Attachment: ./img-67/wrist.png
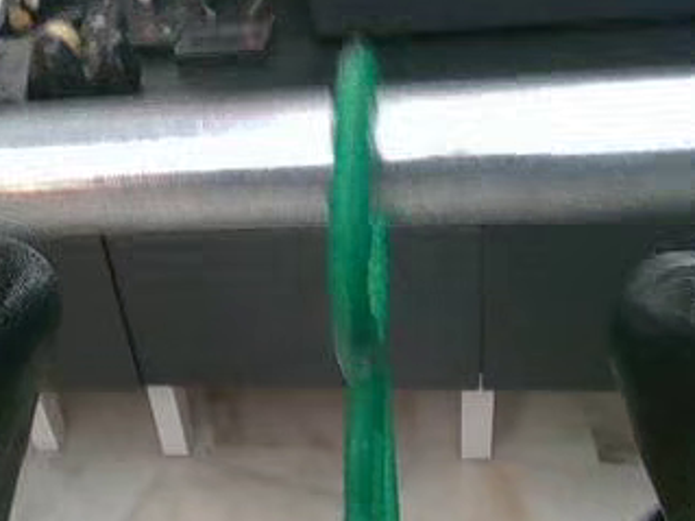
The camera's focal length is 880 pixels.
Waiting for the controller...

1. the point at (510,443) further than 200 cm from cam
no
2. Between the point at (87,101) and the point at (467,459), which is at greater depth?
the point at (467,459)
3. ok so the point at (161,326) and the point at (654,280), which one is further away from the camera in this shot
the point at (161,326)
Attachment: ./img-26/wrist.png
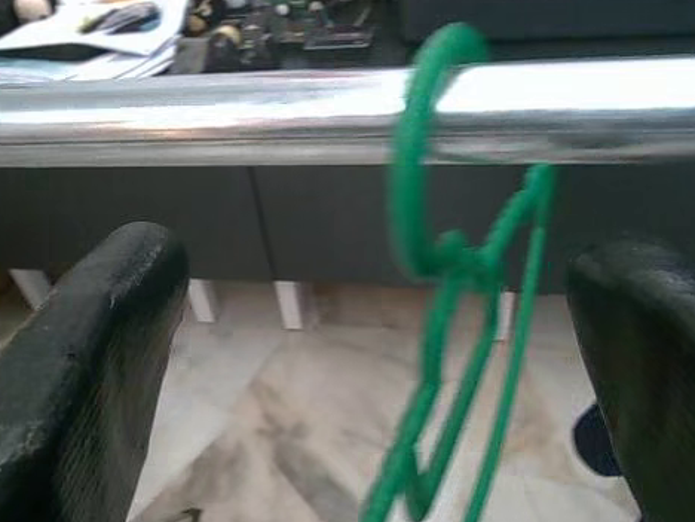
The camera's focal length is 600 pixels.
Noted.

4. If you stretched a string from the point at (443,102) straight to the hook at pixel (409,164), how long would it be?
1.3 cm
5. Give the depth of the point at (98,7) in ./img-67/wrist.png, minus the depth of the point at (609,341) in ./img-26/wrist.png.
90.5 cm
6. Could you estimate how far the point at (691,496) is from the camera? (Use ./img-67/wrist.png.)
8.7 cm
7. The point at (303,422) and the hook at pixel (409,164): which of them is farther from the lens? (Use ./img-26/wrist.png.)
the point at (303,422)
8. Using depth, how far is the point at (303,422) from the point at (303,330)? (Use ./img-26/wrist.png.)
21.4 cm
